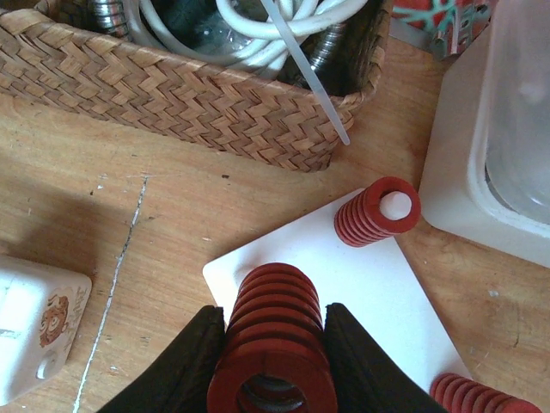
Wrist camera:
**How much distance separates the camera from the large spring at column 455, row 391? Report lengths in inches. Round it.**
7 inches from the camera.

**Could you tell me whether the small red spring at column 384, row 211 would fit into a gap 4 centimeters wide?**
Yes.

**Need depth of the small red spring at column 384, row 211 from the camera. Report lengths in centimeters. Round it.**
Somewhere near 17 centimeters.

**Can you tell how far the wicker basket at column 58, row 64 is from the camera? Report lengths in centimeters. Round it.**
Looks like 16 centimeters.

